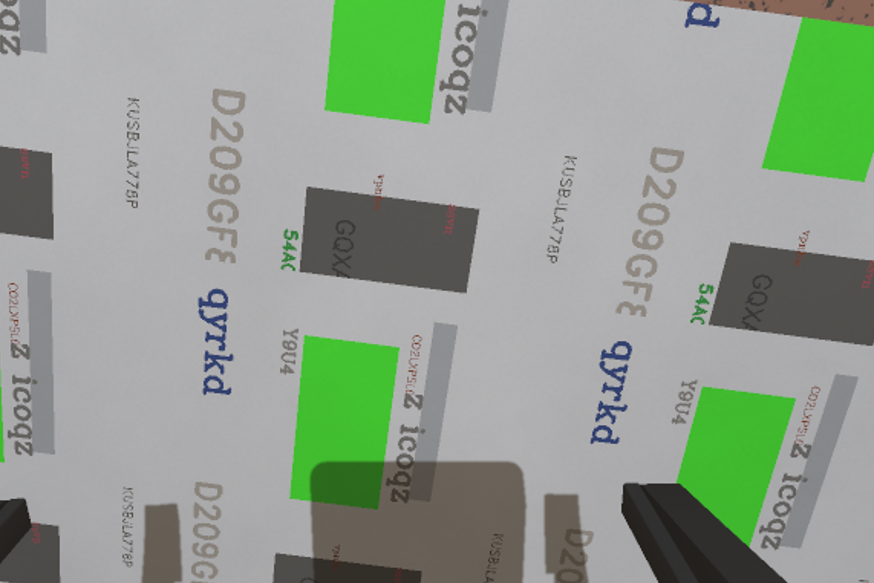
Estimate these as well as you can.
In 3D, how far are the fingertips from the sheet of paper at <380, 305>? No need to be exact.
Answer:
65 mm
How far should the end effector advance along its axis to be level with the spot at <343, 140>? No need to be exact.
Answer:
65 mm
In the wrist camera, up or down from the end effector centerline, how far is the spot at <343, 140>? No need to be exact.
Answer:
48 mm up
